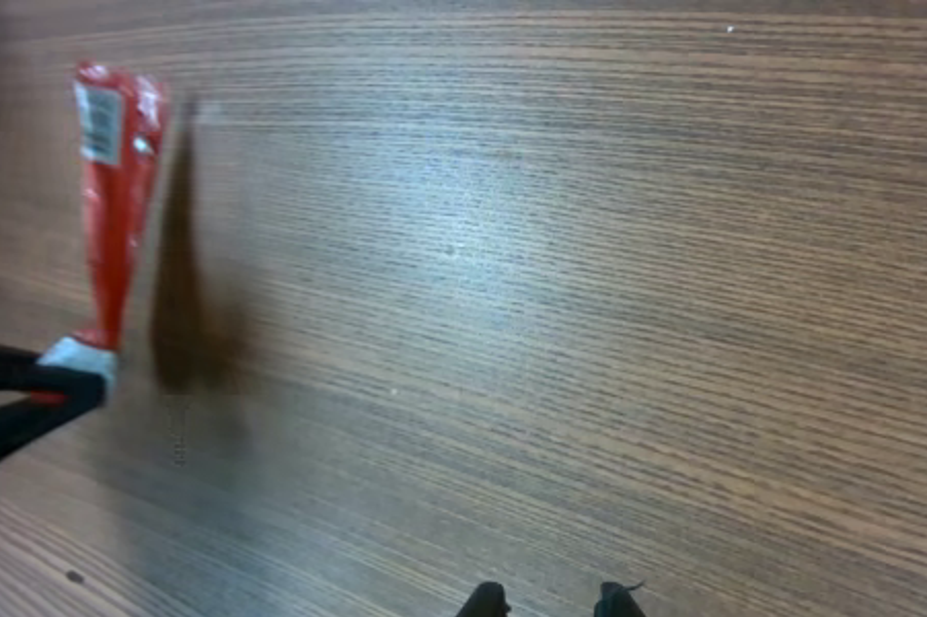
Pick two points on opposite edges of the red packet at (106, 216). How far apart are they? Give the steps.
Real span ≈ 14.1 cm
Endpoints: (87, 370), (124, 72)
Span in the image = √((124 - 87)² + (370 - 72)²) = 300 px
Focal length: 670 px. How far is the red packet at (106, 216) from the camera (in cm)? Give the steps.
Distance from the camera = focal length × real span / span in the image = 670 × 14.1 / 300 = 31.5 cm
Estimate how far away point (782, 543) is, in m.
0.203
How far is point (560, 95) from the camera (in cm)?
22.9
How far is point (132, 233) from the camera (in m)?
0.306
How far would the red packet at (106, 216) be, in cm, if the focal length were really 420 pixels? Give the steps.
Distance from the camera = focal length × real span / span in the image = 420 × 14.1 / 300 = 19.7 cm
